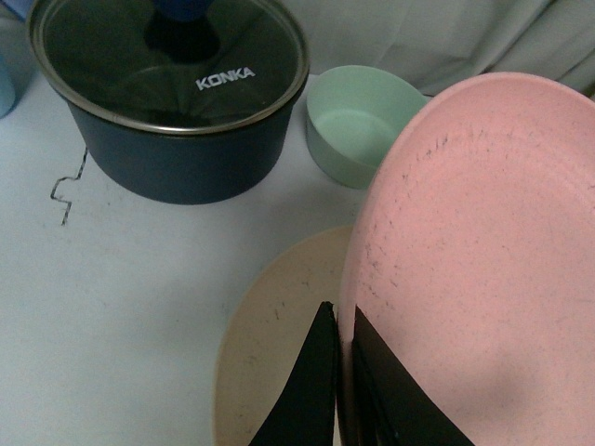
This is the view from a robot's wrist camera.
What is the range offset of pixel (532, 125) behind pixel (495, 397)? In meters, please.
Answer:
0.030 m
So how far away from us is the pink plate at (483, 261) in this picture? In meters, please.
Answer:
0.141 m
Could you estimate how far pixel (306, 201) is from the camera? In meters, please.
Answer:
0.303 m
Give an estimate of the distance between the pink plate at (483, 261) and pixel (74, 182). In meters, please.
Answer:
0.272 m
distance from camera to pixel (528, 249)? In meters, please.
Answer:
0.153 m
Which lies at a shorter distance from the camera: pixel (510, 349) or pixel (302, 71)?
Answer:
Pixel (510, 349)
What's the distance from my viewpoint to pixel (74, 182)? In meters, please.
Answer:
0.270 m
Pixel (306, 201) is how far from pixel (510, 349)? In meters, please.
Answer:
0.194 m
